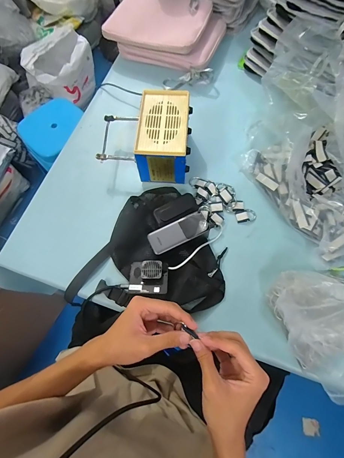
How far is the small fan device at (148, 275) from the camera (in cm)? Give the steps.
Opposite edges: (129, 277), (168, 277)
True span ≈ 7.8 cm
Span in pixels = 168 − 129 = 39 px
Focal length ≈ 250 px
Distance from the camera = focal length × true span ÷ span in pixels = 250 × 7.8 ÷ 39 = 50.0 cm
